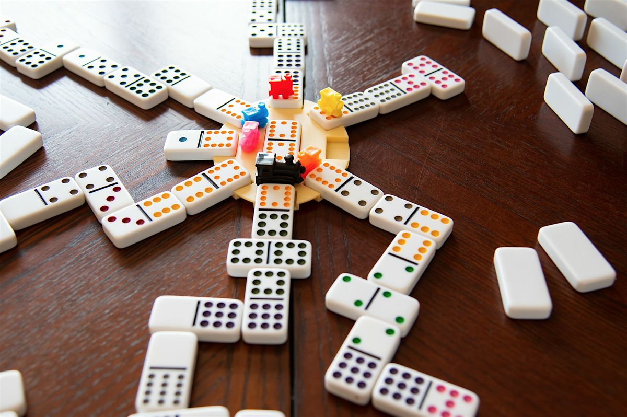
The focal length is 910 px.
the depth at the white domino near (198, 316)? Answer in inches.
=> It's 19.3 inches away.
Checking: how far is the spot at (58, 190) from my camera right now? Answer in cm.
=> The depth is 55.0 centimetres.
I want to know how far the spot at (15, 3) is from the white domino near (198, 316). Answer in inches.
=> The distance is about 14.4 inches.
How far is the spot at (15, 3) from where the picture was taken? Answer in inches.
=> 28.5 inches, roughly.
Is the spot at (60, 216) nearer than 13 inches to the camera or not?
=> no
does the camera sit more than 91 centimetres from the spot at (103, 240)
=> no
